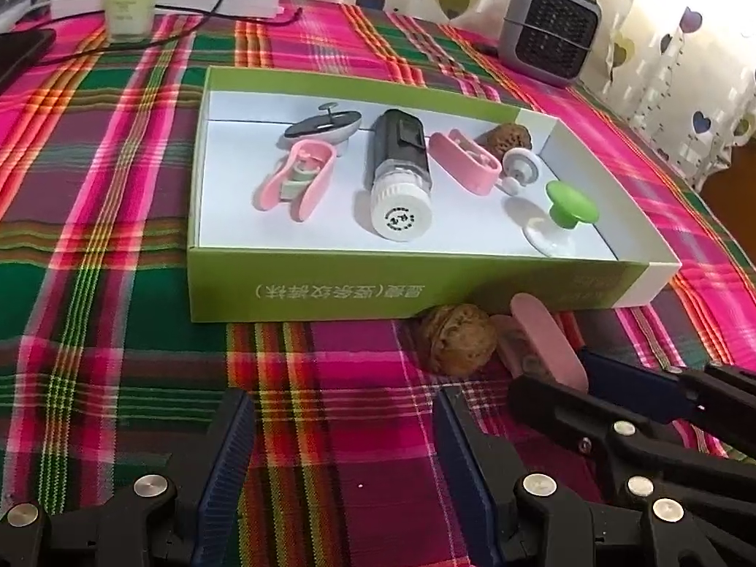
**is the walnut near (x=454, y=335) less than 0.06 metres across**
yes

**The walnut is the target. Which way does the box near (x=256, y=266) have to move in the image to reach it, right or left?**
right

